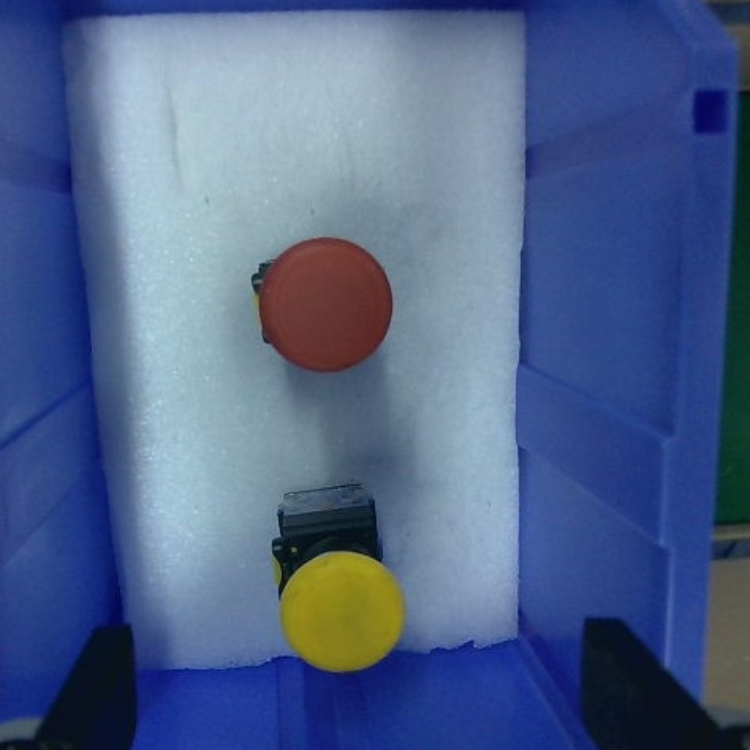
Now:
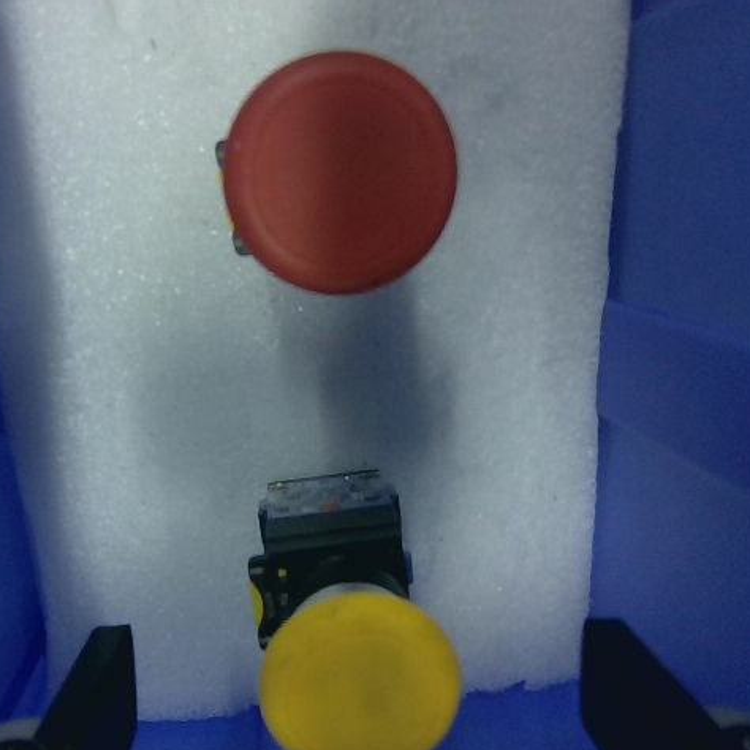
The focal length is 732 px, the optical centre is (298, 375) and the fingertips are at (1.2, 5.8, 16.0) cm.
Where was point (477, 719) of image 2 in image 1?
[437, 667]
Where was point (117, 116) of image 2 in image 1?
[183, 246]
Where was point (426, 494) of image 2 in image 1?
[396, 501]
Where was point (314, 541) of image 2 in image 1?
[315, 529]
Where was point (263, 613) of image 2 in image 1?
[281, 576]
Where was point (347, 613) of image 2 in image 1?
[334, 564]
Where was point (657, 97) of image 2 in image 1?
[543, 230]
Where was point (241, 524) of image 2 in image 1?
[265, 523]
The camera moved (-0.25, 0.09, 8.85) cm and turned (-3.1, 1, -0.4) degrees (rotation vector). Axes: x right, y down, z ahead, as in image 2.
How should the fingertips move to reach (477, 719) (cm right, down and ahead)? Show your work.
Same point in image 1: (437, 667)
Lens distortion: small
Without the rotation = (437, 667) rotated by (3.1, -1, 0.4) degrees = (419, 622)
Parallax in y = 622 - 719 = -97 px
Pixels from centre = 622 - 375 = 247 px
Depth = (focal length · move down - pixels from centre · move ahead) / parallax = (732 · 0.09 - 247 · 8.85) / (-97) = (65.88 - 2185.95) / (-97) = -2120.07 / (-97) = 21.9 cm
Right of the camera = (x - centre x) · depth / focal length = (477 - 298) · 21.9 / 732 = 5.4 cm
Down from the camera = (y - centre y) · depth / focal length = (719 - 375) · 21.9 / 732 = 10.3 cm
Offset = (right, down, depth) - fingertips = (5.4, 10.3, 21.9) - (1.2, 5.8, 16.0) = (4.2, 4.5, 5.9) cm
Between the fingers? no
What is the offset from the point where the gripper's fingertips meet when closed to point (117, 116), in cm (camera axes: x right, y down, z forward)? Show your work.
Same point in image 1: (183, 246)
Lens distortion: small
Without the rotation = (183, 246) rotated by (3.1, -1, 0.4) degrees = (170, 203)
Parallax in y = 203 - 116 = 87 px
Pixels from centre = 203 - 375 = -172 px
Depth = (focal length · move down - pixels from centre · move ahead) / parallax = (732 · 0.09 - (-172) · 8.85) / 87 = (65.88 - (-1522.2)) / 87 = 1588.08 / 87 = 18.3 cm
Right of the camera = (x - centre x) · depth / focal length = (117 - 298) · 18.3 / 732 = -4.5 cm
Down from the camera = (y - centre y) · depth / focal length = (116 - 375) · 18.3 / 732 = -6.5 cm
Offset = (right, down, depth) - fingertips = (-4.5, -6.5, 18.3) - (1.2, 5.8, 16.0) = (-5.7, -12.3, 2.3) cm
Between the fingers? no
